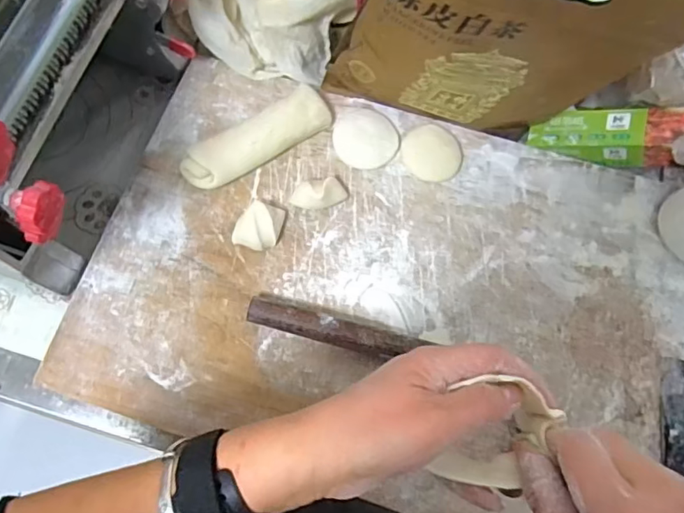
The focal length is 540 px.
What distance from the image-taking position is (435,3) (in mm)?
398

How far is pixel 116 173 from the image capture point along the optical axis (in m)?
0.586

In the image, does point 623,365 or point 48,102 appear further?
point 623,365

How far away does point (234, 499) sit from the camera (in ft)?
0.883

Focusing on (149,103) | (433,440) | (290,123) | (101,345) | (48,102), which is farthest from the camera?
(149,103)

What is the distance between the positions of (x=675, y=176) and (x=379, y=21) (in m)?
0.409

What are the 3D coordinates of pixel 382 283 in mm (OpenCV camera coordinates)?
(39, 26, 534)

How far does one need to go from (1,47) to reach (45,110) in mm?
79

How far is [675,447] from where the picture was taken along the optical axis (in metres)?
0.499

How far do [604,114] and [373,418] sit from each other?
17.83 inches

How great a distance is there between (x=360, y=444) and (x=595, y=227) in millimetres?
407

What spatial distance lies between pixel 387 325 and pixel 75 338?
295 mm

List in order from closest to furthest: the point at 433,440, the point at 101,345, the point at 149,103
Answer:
the point at 433,440, the point at 101,345, the point at 149,103

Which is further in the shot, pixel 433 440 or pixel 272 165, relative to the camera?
pixel 272 165

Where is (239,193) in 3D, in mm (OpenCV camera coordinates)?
(-108, -65, 551)

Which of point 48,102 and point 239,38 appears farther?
point 239,38

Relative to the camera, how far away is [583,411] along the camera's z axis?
0.511m

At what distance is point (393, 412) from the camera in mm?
271

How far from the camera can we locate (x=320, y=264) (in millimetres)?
536

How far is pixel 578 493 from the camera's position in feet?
0.844

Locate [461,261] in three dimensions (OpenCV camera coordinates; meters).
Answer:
(0.118, 0.005, 0.545)

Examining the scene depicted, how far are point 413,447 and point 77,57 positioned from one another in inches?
16.43

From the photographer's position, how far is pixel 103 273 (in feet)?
1.688
